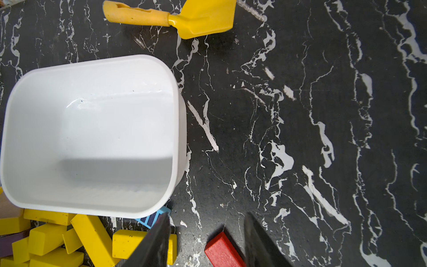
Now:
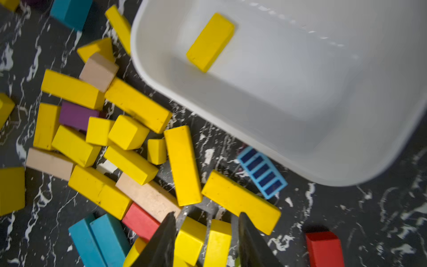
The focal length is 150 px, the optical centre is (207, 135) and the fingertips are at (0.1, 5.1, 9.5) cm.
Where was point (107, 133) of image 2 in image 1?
[27, 249]
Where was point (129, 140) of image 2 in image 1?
[42, 246]
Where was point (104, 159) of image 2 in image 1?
out of view
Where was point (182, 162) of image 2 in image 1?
[90, 240]
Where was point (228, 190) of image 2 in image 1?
[129, 243]
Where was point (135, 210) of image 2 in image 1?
out of view
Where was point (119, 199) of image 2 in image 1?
out of view
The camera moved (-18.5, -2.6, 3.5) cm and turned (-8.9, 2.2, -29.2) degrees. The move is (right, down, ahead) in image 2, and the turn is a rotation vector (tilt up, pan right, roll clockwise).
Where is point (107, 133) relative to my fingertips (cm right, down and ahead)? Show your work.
Match in image 1: (27, 249)
Lens distortion: small
Without the rotation = (27, 249) rotated by (8.9, -2.2, 29.2) degrees = (-5, 123)
Disparity in x = -5 - 107 = -112 px
Pixels from centre = -5 - 207 = -212 px
Depth = (focal length * move right - pixels from centre * move ahead) / disparity = (150 * (-18.5) - (-212) * 3.5) / (-112) = (-2775 - (-742)) / (-112) = -2033 / (-112) = 18.2 cm
Right of the camera = (x - centre x) * depth / focal length = (107 - 207) * 18.2 / 150 = -12.1 cm
Down from the camera = (y - centre y) * depth / focal length = (133 - 135) * 18.2 / 150 = -0.2 cm
Offset = (right, down, depth) - fingertips = (-12.1, -0.2, 18.2) - (0.1, 5.1, 9.5) = (-12.2, -5.3, 8.7) cm
Between the fingers? no
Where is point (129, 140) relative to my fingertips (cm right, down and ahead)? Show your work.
Match in image 1: (42, 246)
Lens distortion: small
Without the rotation = (42, 246) rotated by (8.9, -2.2, 29.2) degrees = (11, 127)
Disparity in x = 11 - 129 = -118 px
Pixels from centre = 11 - 207 = -196 px
Depth = (focal length * move right - pixels from centre * move ahead) / disparity = (150 * (-18.5) - (-196) * 3.5) / (-118) = (-2775 - (-686)) / (-118) = -2089 / (-118) = 17.7 cm
Right of the camera = (x - centre x) * depth / focal length = (129 - 207) * 17.7 / 150 = -9.2 cm
Down from the camera = (y - centre y) * depth / focal length = (140 - 135) * 17.7 / 150 = 0.6 cm
Offset = (right, down, depth) - fingertips = (-9.2, 0.6, 17.7) - (0.1, 5.1, 9.5) = (-9.3, -4.5, 8.2) cm
Between the fingers? no
